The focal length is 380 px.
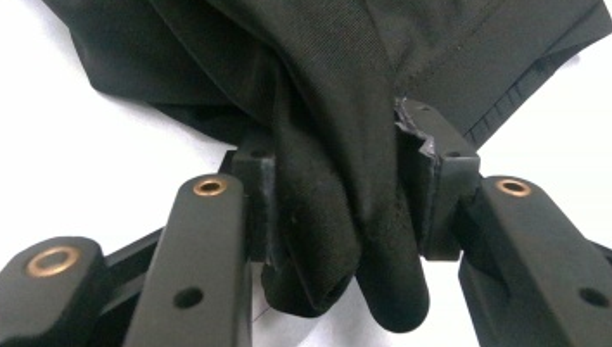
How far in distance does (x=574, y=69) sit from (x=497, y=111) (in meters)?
0.066

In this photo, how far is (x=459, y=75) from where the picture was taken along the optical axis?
0.319 ft

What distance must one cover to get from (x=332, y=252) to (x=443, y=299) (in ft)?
0.191

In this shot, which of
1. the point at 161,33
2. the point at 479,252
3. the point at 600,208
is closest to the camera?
the point at 479,252

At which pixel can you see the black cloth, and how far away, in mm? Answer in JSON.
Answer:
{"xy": [339, 133], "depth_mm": 66}

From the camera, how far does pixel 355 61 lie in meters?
0.068

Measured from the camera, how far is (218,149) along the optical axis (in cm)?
9.8

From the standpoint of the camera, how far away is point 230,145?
0.098 metres

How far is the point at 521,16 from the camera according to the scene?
0.104 metres

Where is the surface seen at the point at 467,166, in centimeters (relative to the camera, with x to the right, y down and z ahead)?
(2.8, -0.1, 6.5)

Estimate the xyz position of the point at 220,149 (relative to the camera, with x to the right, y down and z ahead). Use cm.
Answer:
(-2.2, -0.6, 9.8)

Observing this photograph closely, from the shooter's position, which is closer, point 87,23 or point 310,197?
point 310,197

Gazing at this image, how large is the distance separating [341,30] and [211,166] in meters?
0.049

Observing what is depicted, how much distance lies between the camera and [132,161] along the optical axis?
99 mm

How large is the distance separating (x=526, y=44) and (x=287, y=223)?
0.090 m

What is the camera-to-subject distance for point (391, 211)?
0.067 m

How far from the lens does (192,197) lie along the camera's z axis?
2.44 inches
